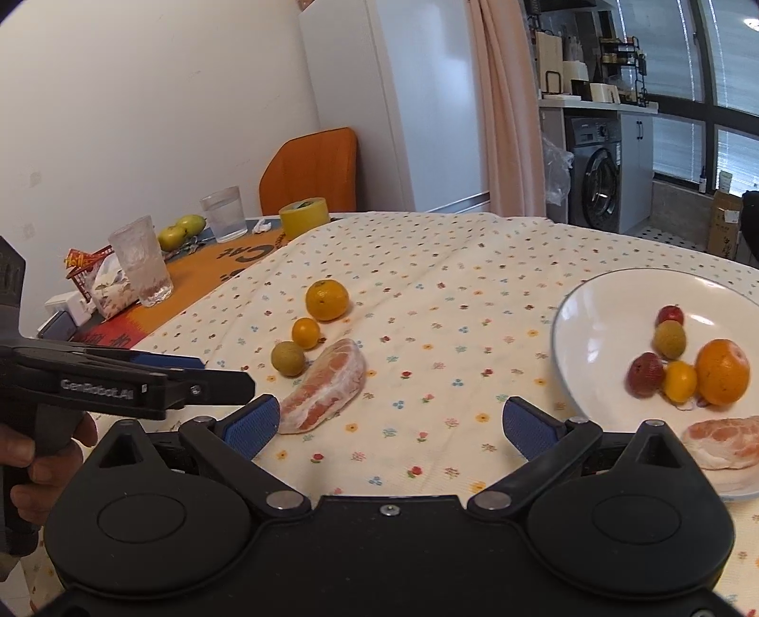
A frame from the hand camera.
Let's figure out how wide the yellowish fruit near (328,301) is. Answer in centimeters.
4.0 cm
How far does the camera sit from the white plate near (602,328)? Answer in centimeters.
21.9 cm
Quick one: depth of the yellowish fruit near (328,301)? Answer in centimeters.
30.8 cm
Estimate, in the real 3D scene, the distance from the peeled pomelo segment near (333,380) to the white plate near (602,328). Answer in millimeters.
190 mm
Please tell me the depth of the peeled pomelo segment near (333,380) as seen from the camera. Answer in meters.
0.224 m
